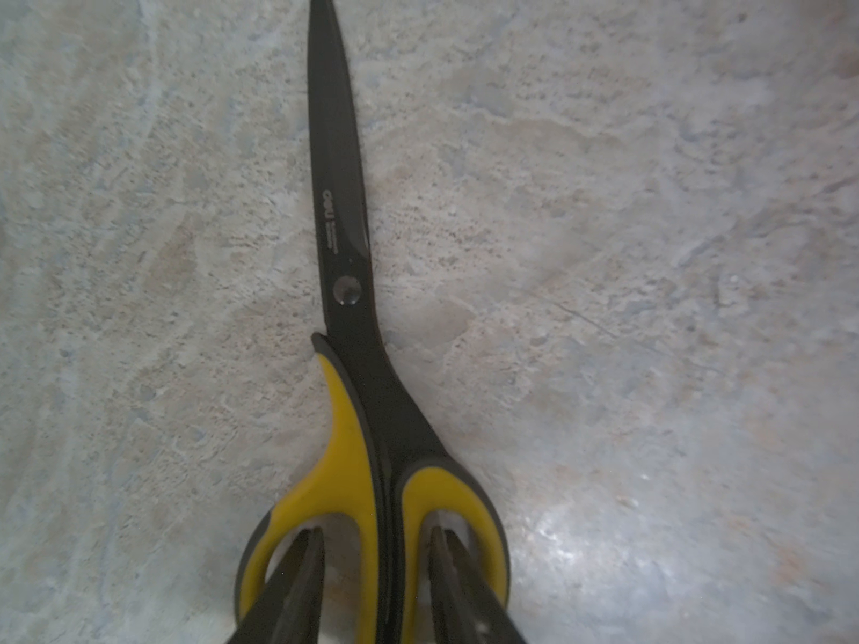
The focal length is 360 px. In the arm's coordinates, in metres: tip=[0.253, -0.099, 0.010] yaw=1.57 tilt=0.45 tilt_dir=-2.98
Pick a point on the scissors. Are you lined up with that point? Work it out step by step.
Scissors: pixel (387, 475)
Going straight down, the gripper lands at: (383, 533)
Error right in the picture ≈ 0.001 m
Error up in the picture ≈ 0.018 m
Picture right, in the arm's axes = (cos(yaw), sin(yaw)) = (cos(1.57), sin(1.57)) = (0.001, 1.000)
Picture up, in the arm's axes = (-sin(yaw), cos(yaw)) = (-1.000, 0.001)
Move = error right × picture right + error up × picture up = 0.001 × (0.001, 1.000) + 0.018 × (-1.000, 0.001) = (-0.018, 0.001) m
Target = tip + move = (0.253, -0.099) + (-0.018, 0.001) = (0.235, -0.098) m
Length of the move = √((-0.018)² + 0.001²) = 0.018 m
Lined up (within 0.02 m)? 0.018 < 0.02, so yes
